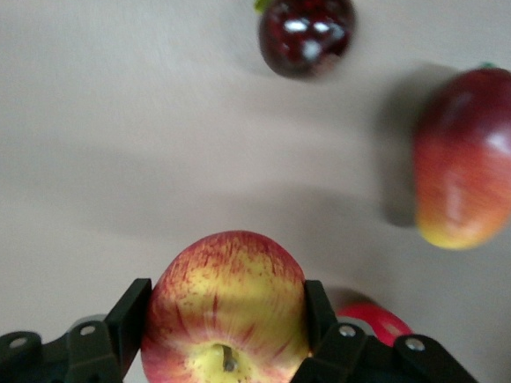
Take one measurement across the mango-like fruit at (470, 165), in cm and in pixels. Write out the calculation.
Real size: about 11.7 cm
Edge pixels: (470, 70), (470, 246)
Size in pixels = 246 - 70 = 176 px
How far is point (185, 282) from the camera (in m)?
0.13
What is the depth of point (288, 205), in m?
0.28
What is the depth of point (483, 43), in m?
0.23
